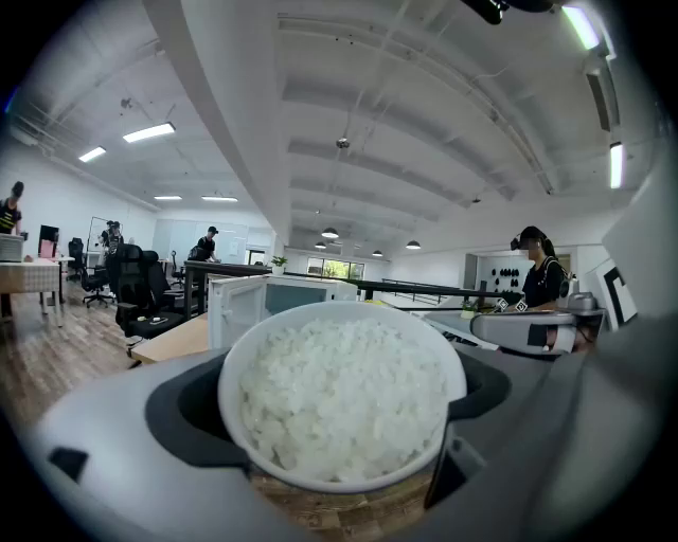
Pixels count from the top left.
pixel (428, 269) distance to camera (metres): 5.77
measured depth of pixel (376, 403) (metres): 0.06
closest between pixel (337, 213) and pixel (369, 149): pixel (369, 149)
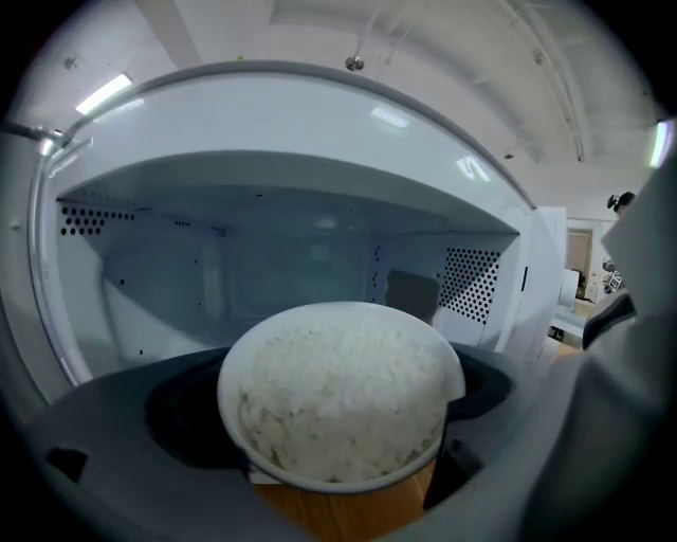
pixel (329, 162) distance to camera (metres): 0.04
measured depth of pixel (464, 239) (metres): 0.13
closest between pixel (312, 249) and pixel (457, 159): pixel (457, 159)
